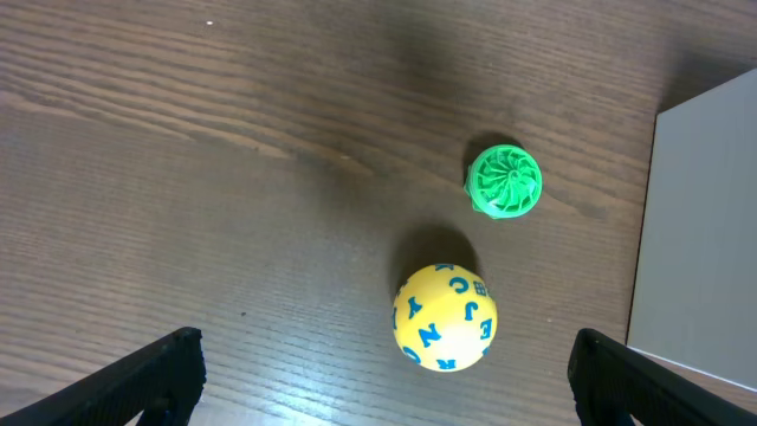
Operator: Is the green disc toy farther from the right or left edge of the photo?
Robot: Left.
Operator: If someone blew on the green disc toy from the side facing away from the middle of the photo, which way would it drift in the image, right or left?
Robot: Left.
